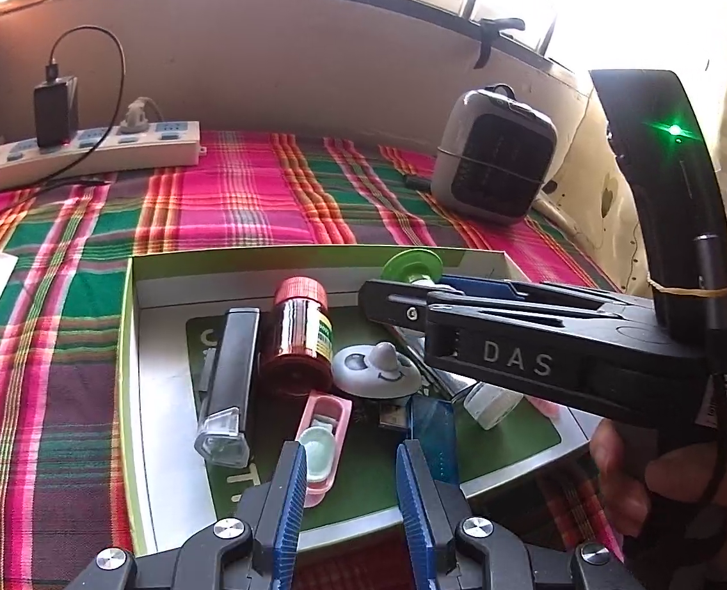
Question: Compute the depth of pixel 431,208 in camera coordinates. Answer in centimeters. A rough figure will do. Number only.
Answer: 40

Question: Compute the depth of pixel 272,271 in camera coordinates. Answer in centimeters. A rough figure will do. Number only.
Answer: 21

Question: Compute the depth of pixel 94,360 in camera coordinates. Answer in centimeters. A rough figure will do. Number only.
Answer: 16

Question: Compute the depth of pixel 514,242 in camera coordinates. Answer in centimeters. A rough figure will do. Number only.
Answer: 39

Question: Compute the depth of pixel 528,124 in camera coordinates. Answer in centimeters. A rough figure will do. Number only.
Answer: 34

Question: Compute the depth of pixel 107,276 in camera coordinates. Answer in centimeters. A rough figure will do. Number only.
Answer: 20

